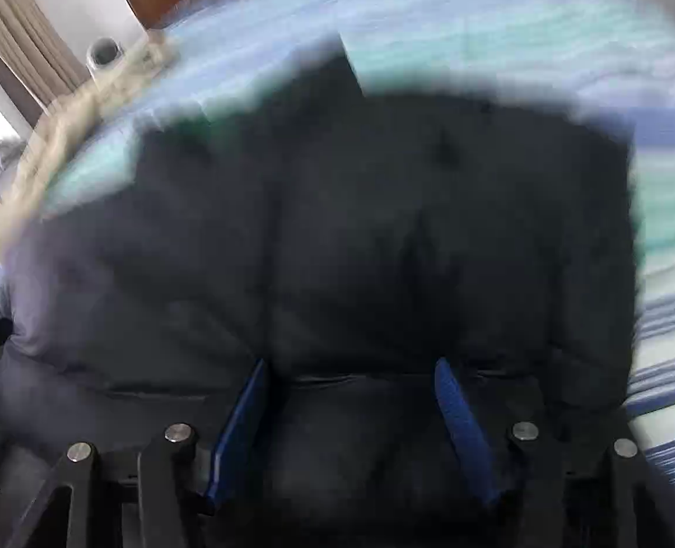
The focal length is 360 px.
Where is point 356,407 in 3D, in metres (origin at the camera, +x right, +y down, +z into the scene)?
(0.006, 0.044, 0.113)

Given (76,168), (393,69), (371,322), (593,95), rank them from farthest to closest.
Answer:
(76,168), (393,69), (593,95), (371,322)

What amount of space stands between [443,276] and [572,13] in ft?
1.21

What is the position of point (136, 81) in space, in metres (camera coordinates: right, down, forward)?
(-0.455, -0.427, 0.635)

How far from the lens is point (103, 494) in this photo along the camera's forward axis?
54mm

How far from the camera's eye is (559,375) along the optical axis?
3.86 inches

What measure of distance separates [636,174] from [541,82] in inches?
4.30

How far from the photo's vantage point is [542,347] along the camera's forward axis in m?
0.10

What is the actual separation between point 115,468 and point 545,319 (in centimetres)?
13.1

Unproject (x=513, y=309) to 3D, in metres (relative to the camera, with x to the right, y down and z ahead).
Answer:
(0.057, 0.012, 0.108)

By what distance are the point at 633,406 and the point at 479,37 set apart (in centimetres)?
33.1

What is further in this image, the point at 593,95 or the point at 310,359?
the point at 593,95

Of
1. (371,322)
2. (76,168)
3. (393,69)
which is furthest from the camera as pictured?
(76,168)

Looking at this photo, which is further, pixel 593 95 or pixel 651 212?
pixel 593 95

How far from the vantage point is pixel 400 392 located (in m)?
0.12

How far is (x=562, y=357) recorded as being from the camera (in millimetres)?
99

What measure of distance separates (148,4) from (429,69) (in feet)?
5.82

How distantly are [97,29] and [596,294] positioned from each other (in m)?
2.45

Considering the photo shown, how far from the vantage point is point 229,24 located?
71.3 centimetres

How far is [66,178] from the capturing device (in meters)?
0.48

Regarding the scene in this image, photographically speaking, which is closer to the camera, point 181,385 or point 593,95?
point 181,385

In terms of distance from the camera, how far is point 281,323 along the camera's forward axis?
125mm

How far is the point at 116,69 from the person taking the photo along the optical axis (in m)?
0.64
